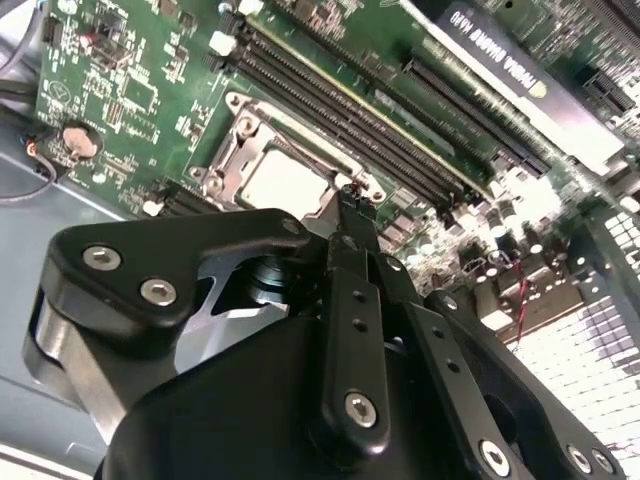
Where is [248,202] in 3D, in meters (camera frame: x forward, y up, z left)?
(0.240, 0.022, 0.043)

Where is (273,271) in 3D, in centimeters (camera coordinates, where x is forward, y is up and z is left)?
(11.0, -0.9, 1.3)

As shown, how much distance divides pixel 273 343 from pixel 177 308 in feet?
0.065

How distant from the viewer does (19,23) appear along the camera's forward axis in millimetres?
211

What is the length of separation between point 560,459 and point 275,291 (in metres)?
0.074

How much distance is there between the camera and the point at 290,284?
113 millimetres

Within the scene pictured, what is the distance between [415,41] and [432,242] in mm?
118

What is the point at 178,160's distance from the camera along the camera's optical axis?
23.6cm

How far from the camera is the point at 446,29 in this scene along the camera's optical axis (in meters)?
0.109

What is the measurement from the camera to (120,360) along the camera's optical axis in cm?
6.9

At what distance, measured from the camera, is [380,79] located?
7.36 inches

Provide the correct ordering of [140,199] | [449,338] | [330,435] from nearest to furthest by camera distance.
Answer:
[330,435]
[449,338]
[140,199]

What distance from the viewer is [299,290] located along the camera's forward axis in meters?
0.114

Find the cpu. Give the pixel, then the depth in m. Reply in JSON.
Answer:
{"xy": [285, 184], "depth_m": 0.225}

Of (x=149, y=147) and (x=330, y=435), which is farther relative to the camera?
(x=149, y=147)

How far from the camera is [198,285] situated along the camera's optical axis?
0.093m

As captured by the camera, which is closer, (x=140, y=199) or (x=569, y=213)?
(x=569, y=213)

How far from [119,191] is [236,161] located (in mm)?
95
